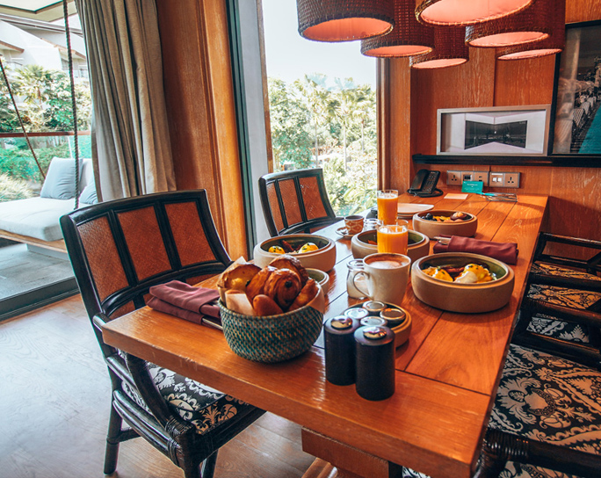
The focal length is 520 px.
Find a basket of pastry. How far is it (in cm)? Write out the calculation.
Position in the image: (270, 309)
Edges: (218, 284), (318, 333)
Size in the image = √((318 − 218)² + (333 − 284)²) = 111 px
Real size ≈ 22.2 cm
Distance from the camera = focal length × real size / size in the image = 520 × 22.2 / 111 = 104.0 cm
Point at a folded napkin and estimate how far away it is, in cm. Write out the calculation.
Position in the image: (480, 248)
Edges: (435, 243), (518, 252)
Size in the image = √((518 − 435)² + (252 − 243)²) = 83 px
Real size ≈ 25.3 cm
Distance from the camera = focal length × real size / size in the image = 520 × 25.3 / 83 = 158.5 cm
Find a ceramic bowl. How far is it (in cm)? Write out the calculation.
Position in the image: (462, 291)
Edges: (411, 279), (512, 288)
Size in the image = √((512 − 411)² + (288 − 279)²) = 101 px
Real size ≈ 24.2 cm
Distance from the camera = focal length × real size / size in the image = 520 × 24.2 / 101 = 124.6 cm
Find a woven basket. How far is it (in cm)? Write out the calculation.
Position in the image: (271, 333)
Edges: (225, 335), (319, 332)
Size in the image = √((319 − 225)² + (335 − 332)²) = 94 px
Real size ≈ 18.4 cm
Distance from the camera = focal length × real size / size in the image = 520 × 18.4 / 94 = 101.8 cm
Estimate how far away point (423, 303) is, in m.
1.304
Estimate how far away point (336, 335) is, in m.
0.935
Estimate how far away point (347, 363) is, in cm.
95.4
